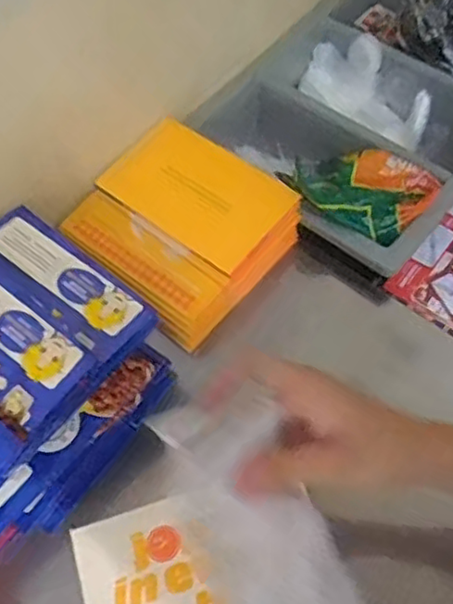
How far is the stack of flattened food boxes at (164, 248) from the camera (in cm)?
61.8
